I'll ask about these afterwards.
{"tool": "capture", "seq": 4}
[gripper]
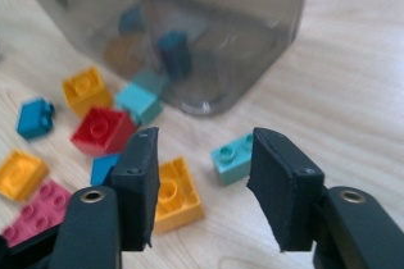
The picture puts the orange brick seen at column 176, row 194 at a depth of 14.9 cm.
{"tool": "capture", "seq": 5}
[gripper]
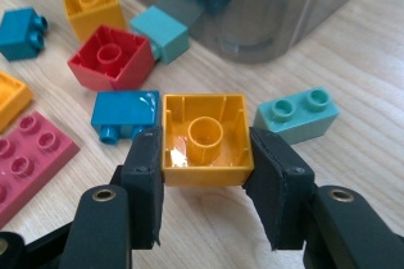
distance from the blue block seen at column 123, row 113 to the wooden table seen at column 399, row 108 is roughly 13.5 cm
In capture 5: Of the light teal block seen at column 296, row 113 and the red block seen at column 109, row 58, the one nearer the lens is the light teal block.
